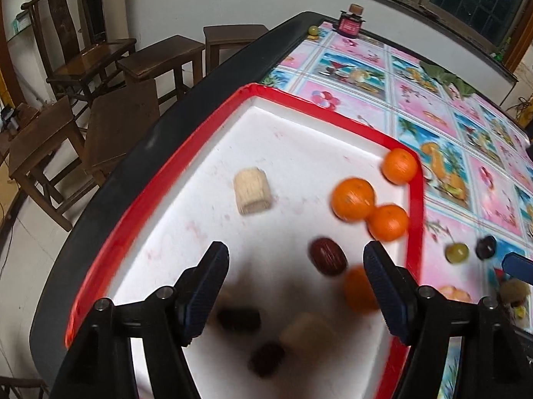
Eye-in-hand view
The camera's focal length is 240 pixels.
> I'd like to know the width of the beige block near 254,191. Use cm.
Somewhere near 2.6 cm.
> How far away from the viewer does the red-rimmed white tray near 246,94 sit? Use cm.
The depth is 24.1 cm.
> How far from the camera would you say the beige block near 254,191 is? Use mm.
Somewhere near 167 mm.
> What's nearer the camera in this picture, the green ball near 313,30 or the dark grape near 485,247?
The closer one is the dark grape.
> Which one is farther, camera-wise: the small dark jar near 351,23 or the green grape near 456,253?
Probably the small dark jar.
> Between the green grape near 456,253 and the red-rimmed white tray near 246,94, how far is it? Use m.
Estimated: 0.274 m.
